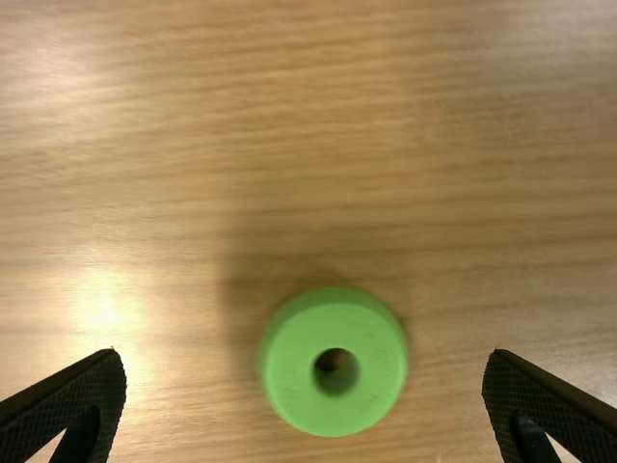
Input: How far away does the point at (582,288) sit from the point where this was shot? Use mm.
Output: about 151 mm
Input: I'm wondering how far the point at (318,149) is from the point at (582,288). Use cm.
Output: about 12.1 cm
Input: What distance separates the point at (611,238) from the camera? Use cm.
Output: about 14.9 cm
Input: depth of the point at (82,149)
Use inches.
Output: about 5.2 in
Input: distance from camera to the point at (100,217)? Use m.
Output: about 0.135 m
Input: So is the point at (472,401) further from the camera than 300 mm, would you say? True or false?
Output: false
